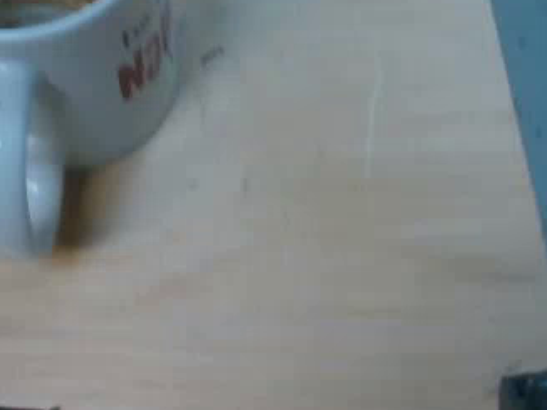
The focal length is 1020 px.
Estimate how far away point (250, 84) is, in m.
0.380
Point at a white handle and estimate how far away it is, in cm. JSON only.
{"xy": [14, 141], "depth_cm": 28.6}
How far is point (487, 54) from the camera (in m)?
0.386
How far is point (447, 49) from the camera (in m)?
0.386
